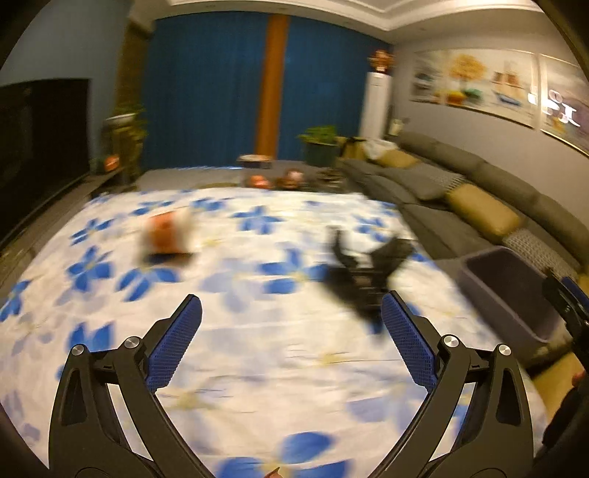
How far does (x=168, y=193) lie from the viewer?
486mm

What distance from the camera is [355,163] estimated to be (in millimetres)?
2309

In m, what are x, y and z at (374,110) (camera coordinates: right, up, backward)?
(1.173, 1.769, -2.692)

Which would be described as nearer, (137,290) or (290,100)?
(137,290)

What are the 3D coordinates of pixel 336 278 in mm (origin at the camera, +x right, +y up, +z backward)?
(61, -62, -302)

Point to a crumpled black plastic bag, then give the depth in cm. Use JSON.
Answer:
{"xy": [363, 274], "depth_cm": 26.1}

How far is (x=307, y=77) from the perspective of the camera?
100.87 inches

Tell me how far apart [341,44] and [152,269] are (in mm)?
3629

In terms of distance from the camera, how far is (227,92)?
2.482 meters

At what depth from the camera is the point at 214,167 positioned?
9.685 feet

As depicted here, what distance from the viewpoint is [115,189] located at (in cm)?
151.9

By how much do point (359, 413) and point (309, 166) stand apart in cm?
130.1

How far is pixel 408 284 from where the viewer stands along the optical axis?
0.302m

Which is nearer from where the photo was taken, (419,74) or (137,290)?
(137,290)

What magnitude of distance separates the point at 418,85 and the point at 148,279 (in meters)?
3.351

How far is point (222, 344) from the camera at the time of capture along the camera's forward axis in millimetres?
193

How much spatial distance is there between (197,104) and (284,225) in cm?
297.1

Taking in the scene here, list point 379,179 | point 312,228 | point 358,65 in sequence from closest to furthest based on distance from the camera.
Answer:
point 312,228
point 379,179
point 358,65
